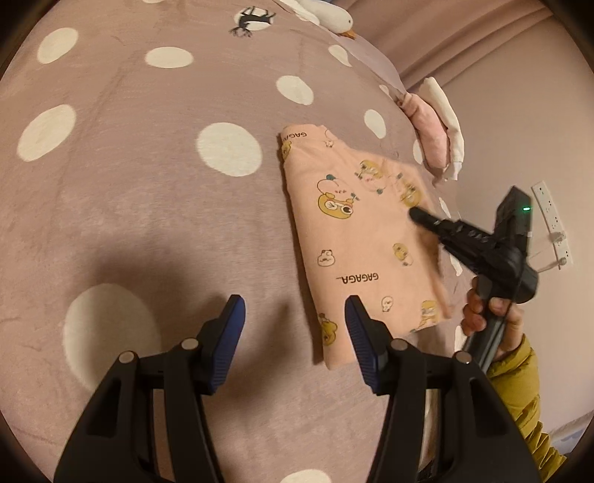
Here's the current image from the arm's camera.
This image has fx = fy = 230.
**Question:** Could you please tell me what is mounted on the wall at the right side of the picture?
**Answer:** It is a white power strip with something plugged into it.

**Question:** Check whether the point at (356, 238) lies at a greater depth than the pink polka-dot bedspread at (149, 186). Return a boolean.
**Answer:** True

**Question:** Depth reading at the spot at (209, 94)? I need it in cm.
**Answer:** 20.2

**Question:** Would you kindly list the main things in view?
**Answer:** Polka-dot bedspread, peach printed cloth, black grippers, hand in yellow sleeve, white power strip, curtain

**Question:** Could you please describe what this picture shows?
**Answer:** A gripper's two jaws reach over a polka-dot bedspread towards a peach cloth with cartoon prints, while a hand in a yellow sleeve holds another black gripper device on the right.

